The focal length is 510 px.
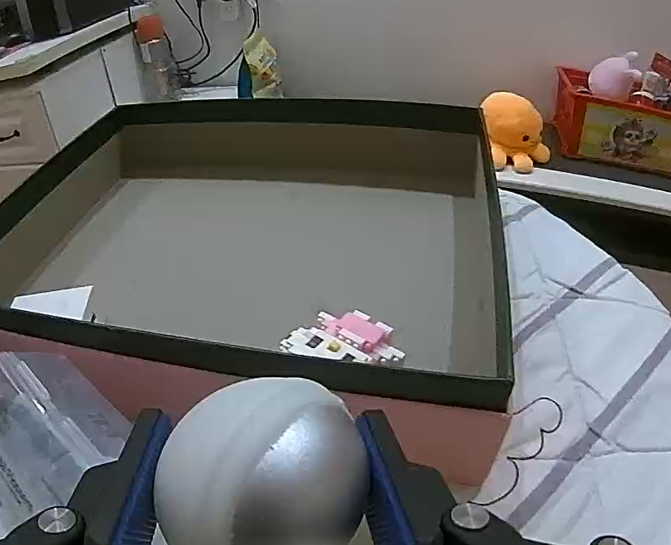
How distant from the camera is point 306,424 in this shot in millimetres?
89

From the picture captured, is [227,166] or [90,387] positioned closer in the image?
[90,387]

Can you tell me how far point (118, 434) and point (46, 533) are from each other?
0.10m

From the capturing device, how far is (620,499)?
16.4 centimetres

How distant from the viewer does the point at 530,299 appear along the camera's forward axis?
10.05 inches

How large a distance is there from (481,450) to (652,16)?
4.332ft

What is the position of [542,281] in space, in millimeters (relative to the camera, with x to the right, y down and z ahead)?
(115, 4, 267)

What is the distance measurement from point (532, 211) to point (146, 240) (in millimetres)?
254

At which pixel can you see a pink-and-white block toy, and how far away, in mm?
(344, 340), 205 mm

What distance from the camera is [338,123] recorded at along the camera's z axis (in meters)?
0.34

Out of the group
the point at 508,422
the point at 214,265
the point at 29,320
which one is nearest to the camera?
the point at 508,422

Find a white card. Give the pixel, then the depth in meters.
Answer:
(59, 300), 0.232 meters

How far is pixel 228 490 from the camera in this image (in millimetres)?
79

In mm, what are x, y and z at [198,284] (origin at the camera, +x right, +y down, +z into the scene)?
(-75, 6, 274)

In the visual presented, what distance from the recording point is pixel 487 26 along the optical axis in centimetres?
112.5

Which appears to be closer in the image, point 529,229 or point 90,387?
point 90,387

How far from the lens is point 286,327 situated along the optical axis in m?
0.25

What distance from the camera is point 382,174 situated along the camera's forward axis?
1.153 feet

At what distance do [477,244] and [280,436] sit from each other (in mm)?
204
